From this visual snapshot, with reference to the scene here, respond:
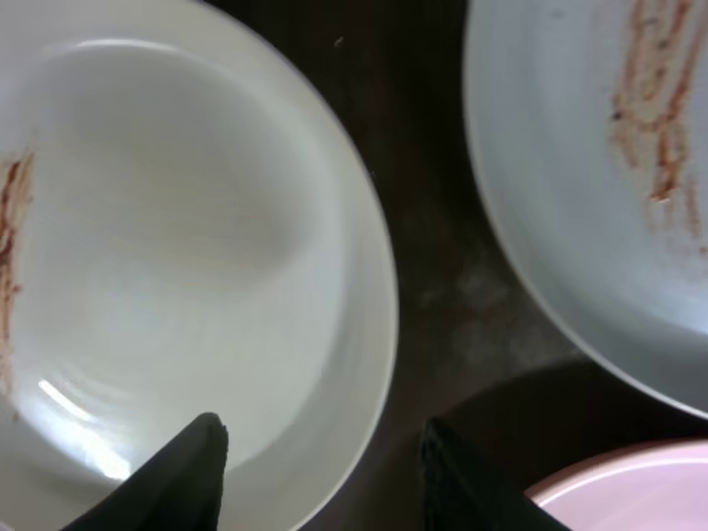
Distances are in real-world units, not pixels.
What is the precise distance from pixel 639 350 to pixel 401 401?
0.07 m

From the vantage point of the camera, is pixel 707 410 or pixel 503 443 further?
pixel 503 443

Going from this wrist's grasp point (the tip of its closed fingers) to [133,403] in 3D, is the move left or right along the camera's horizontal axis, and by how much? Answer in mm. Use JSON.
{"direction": "left", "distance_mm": 76}

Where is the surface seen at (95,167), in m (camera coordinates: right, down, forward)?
(-0.091, -0.035, 0.161)

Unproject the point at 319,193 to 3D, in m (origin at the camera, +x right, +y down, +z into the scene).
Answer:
(-0.011, -0.023, 0.151)

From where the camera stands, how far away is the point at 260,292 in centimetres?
15.9

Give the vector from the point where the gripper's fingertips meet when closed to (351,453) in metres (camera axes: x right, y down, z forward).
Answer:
(0.007, 0.027, 0.063)

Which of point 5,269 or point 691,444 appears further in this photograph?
point 5,269

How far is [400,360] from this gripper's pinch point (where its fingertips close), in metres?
0.07

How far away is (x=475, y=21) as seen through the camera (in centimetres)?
12.7

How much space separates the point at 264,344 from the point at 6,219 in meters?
0.11

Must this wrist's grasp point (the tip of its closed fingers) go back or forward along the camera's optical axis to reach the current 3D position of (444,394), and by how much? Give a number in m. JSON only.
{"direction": "forward", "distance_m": 0.064}

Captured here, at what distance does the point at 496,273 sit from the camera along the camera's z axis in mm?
150

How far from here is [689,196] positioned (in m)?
0.14

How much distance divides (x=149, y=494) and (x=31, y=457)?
16.4 centimetres

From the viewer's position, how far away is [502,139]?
0.454 ft

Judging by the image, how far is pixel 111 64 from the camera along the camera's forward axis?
0.500 feet

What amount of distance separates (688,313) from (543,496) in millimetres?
68

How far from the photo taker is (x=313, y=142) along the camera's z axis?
0.15 m

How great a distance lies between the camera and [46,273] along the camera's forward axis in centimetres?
17.1

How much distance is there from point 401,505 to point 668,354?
0.10 metres

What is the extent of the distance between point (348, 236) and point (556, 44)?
79mm

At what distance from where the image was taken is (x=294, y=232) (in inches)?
6.08

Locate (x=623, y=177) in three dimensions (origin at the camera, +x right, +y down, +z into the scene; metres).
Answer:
(0.076, -0.025, 0.141)
